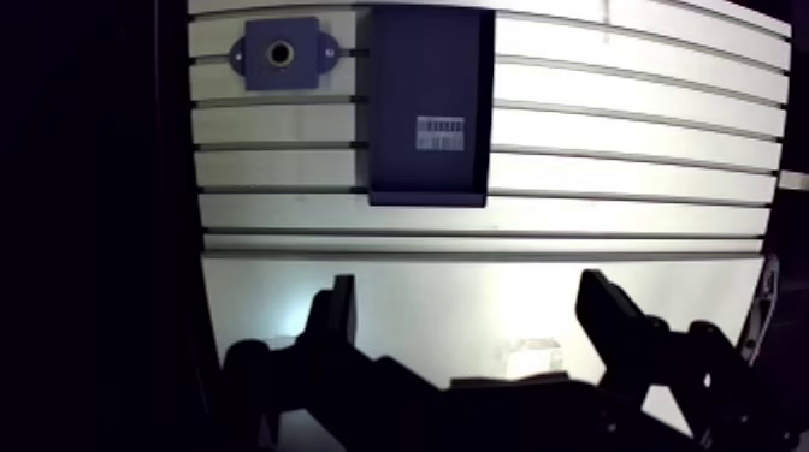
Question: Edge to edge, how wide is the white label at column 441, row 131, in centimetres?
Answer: 3.6 cm.

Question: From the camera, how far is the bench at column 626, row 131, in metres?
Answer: 0.485 m.

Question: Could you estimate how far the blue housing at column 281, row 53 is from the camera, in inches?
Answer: 17.3 in.

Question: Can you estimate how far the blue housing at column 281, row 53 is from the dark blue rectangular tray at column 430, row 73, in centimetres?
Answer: 15.6 cm.

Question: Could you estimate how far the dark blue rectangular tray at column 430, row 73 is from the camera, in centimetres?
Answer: 46.1 cm.

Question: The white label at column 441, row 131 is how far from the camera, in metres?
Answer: 0.481 m.

